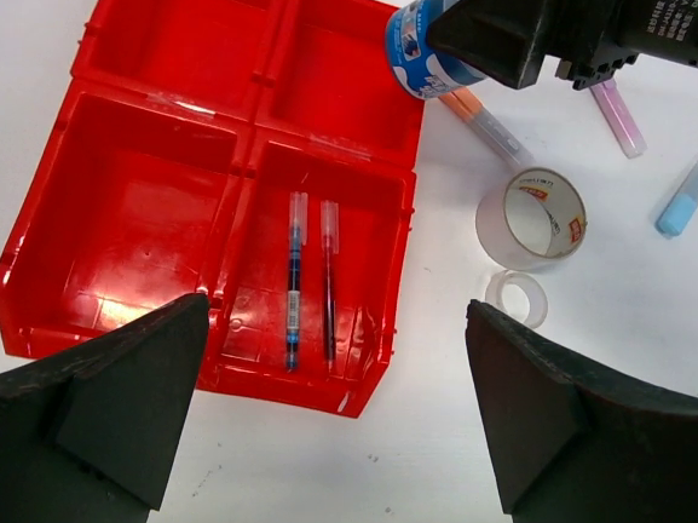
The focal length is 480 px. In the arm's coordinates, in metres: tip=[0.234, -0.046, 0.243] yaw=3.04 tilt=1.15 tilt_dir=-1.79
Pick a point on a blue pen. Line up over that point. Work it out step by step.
Blue pen: at (294, 281)
Going straight down, the gripper lands at: (272, 349)
Gap right in the image ≈ 0.014 m
Gap up in the image ≈ 0.053 m
Image right, in the arm's axes = (cos(yaw), sin(yaw)) = (cos(3.04), sin(3.04)) = (-0.995, 0.101)
Image up, in the arm's axes = (-sin(yaw), cos(yaw)) = (-0.101, -0.995)
Move = gap right * image right + gap up * image up = 0.014 * (-0.995, 0.101) + 0.053 * (-0.101, -0.995) = (-0.019, -0.051) m
Goal = tip + move = (0.234, -0.046) + (-0.019, -0.051) = (0.215, -0.097) m
Length of the move = sqrt((-0.019)^2 + (-0.051)^2) = 0.054 m
Lined up before the move (within 0.02 m)? 0.054 >= 0.02, so no
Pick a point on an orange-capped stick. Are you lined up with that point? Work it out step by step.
Orange-capped stick: at (480, 122)
Going straight down, the gripper lands at: (272, 349)
Gap right in the image ≈ 0.181 m
Gap up in the image ≈ 0.211 m
Image right, in the arm's axes = (cos(yaw), sin(yaw)) = (cos(3.04), sin(3.04)) = (-0.995, 0.101)
Image up, in the arm's axes = (-sin(yaw), cos(yaw)) = (-0.101, -0.995)
Move = gap right * image right + gap up * image up = 0.181 * (-0.995, 0.101) + 0.211 * (-0.101, -0.995) = (-0.201, -0.192) m
Goal = tip + move = (0.234, -0.046) + (-0.201, -0.192) = (0.033, -0.238) m
Length of the move = sqrt((-0.201)^2 + (-0.192)^2) = 0.278 m
Lined up (within 0.02 m)? 0.278 >= 0.02, so no
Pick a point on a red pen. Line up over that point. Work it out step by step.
Red pen: at (328, 281)
Going straight down, the gripper lands at: (272, 349)
Gap right in the image ≈ 0.042 m
Gap up in the image ≈ 0.055 m
Image right, in the arm's axes = (cos(yaw), sin(yaw)) = (cos(3.04), sin(3.04)) = (-0.995, 0.101)
Image up, in the arm's axes = (-sin(yaw), cos(yaw)) = (-0.101, -0.995)
Move = gap right * image right + gap up * image up = 0.042 * (-0.995, 0.101) + 0.055 * (-0.101, -0.995) = (-0.047, -0.050) m
Goal = tip + move = (0.234, -0.046) + (-0.047, -0.050) = (0.187, -0.096) m
Length of the move = sqrt((-0.047)^2 + (-0.050)^2) = 0.069 m
Lined up before the move (within 0.02 m)? 0.069 >= 0.02, so no
